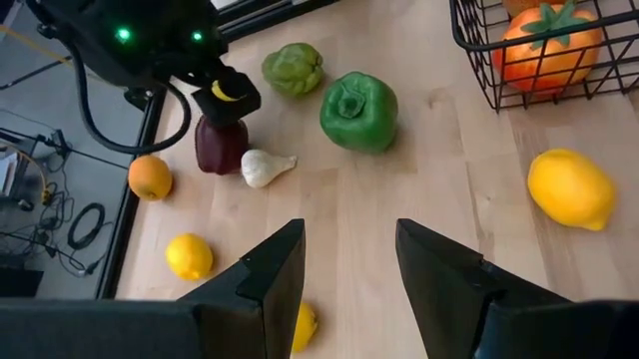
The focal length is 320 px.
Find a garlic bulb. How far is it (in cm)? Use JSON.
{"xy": [263, 165], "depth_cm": 39.3}
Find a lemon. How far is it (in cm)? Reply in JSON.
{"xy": [571, 187], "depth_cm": 24.0}
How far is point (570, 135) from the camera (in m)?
0.296
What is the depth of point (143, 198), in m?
0.479
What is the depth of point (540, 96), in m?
0.320
